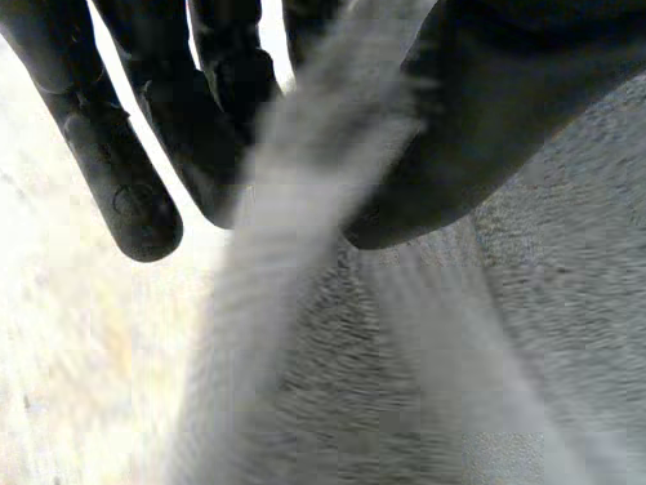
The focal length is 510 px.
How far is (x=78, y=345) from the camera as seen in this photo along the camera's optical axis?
1.849 feet

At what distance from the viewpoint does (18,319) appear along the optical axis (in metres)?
0.57

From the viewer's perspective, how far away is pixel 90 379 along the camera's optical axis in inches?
21.54

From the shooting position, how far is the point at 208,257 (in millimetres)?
615

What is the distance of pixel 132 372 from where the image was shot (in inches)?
21.77

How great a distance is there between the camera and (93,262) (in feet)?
1.98

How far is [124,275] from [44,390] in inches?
6.05

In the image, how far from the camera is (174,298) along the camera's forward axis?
1.934 ft

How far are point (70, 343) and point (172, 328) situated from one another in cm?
11.8

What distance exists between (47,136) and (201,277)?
1.041 ft

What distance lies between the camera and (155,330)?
1.881ft

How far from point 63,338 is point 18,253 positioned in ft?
0.44

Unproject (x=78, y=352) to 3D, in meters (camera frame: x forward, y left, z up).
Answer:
(0.560, 0.280, -0.126)

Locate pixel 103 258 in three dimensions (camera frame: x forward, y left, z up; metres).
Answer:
(0.607, 0.269, -0.020)

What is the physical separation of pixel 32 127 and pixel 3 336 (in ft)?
0.97

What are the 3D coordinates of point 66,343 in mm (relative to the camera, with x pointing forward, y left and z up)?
(564, 295, -116)

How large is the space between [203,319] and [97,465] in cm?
18.7

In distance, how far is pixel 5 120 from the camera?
2.254 ft
